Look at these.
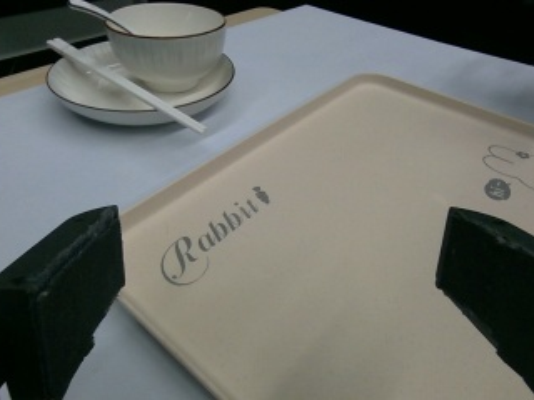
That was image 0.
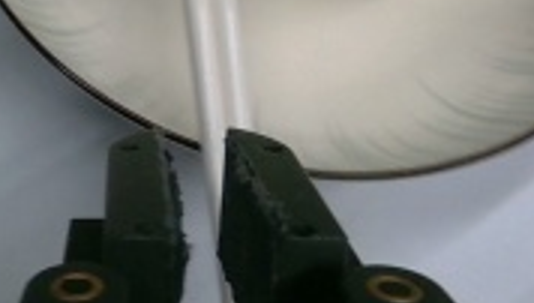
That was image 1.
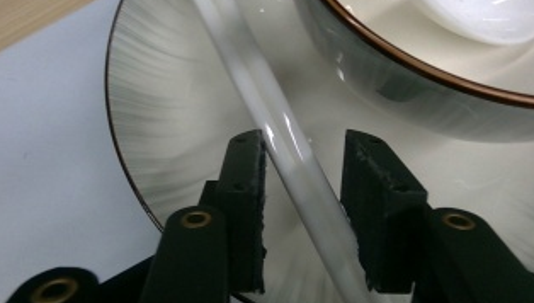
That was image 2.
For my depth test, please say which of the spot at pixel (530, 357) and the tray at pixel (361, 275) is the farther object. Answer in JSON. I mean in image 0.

{"answer": "tray at pixel (361, 275)"}

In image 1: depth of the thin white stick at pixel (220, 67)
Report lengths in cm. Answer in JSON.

{"answer_cm": 17.0}

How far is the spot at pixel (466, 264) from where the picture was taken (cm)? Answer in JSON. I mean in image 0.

{"answer_cm": 8.8}

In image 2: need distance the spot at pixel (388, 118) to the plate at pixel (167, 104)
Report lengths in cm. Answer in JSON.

{"answer_cm": 8.2}

